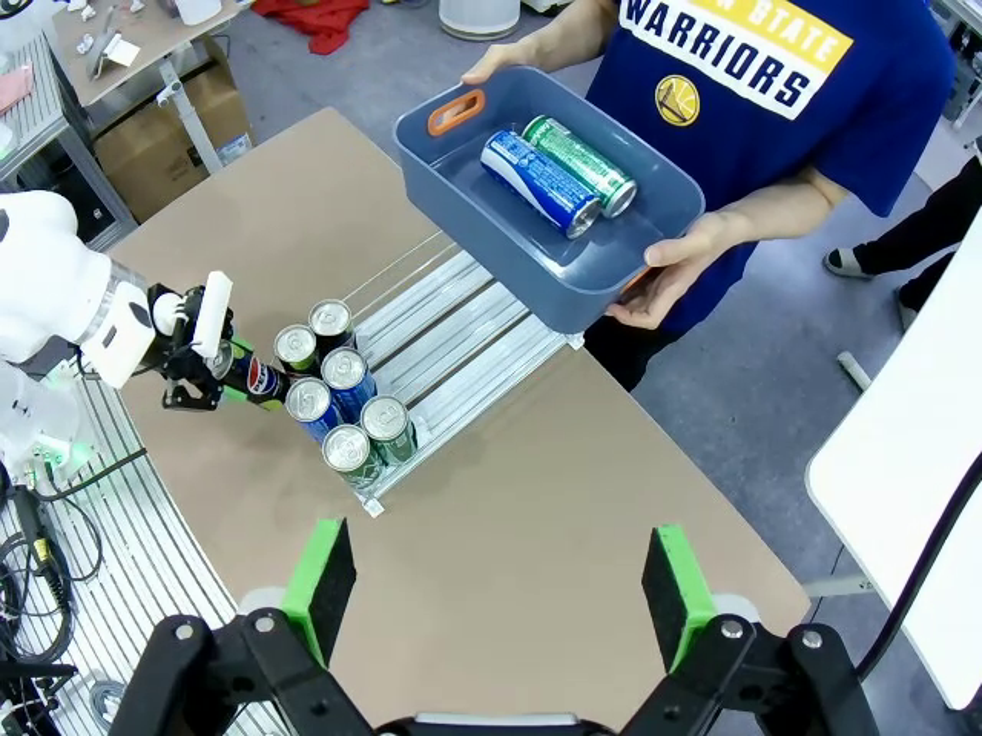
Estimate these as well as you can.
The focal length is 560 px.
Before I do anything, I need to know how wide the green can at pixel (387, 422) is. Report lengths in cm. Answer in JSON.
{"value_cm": 4.6}

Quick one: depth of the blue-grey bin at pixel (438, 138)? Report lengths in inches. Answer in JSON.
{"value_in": 22.4}

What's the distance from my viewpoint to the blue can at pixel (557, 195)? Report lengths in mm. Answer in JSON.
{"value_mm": 535}

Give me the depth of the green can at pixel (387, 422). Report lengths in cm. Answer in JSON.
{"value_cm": 59.1}

